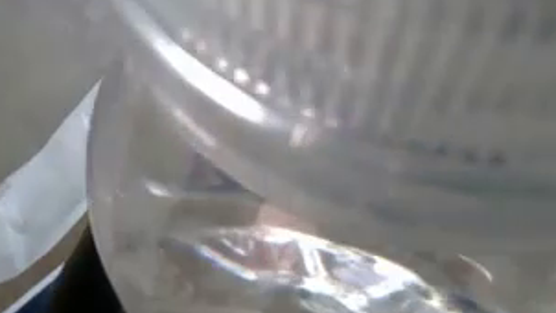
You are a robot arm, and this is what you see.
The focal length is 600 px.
### Depth-wise, which is further back, the spot at [23, 153] or the spot at [41, 262]?
spot at [23, 153]

### Tell me the distance from the viewpoint to the spot at [34, 46]. [cm]
36.1

### Tell me the distance from the viewpoint to the spot at [26, 6]. [cm]
36.9

### does the spot at [4, 102] exceed 70 centimetres in distance from the camera
No

### Next, the distance between the spot at [23, 153] and the spot at [89, 23]. [cm]
9.9

